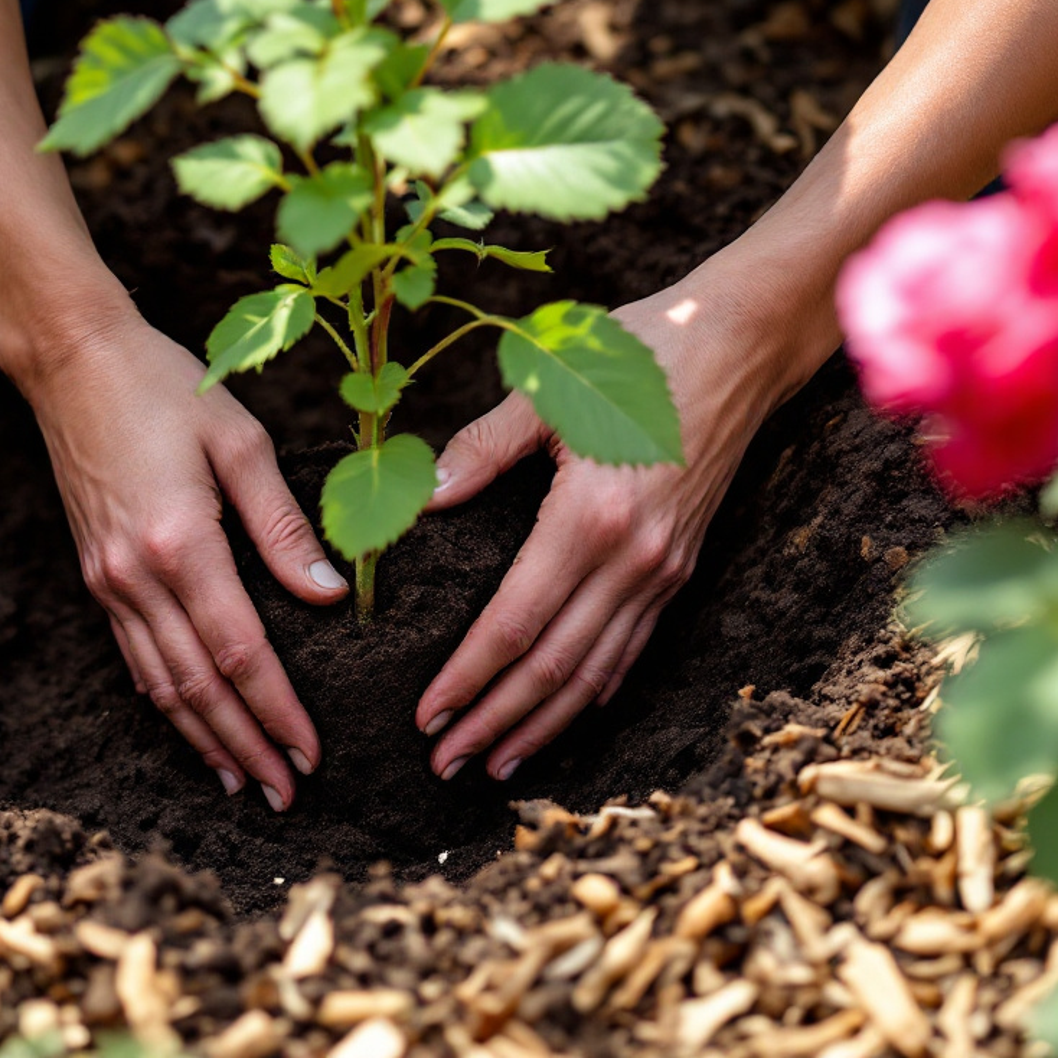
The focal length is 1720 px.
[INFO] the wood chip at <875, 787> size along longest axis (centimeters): 5
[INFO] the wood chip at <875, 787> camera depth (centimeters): 57
